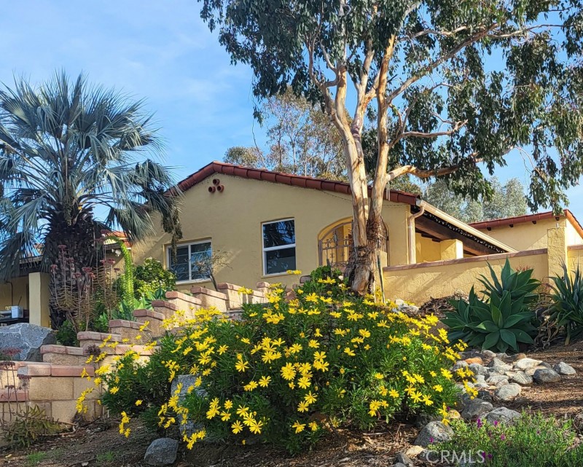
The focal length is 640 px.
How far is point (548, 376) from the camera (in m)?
6.574
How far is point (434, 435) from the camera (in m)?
4.871
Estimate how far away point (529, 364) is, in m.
7.207
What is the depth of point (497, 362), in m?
7.453
